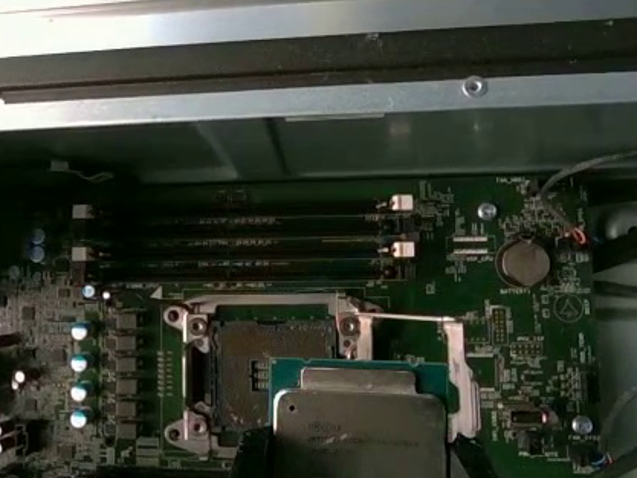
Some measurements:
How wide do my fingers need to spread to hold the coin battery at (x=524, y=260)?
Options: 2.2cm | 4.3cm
2.2cm
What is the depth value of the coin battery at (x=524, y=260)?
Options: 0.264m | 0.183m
0.264m
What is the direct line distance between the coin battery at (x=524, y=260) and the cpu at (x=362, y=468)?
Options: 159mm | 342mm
159mm
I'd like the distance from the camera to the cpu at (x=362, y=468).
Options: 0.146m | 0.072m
0.146m
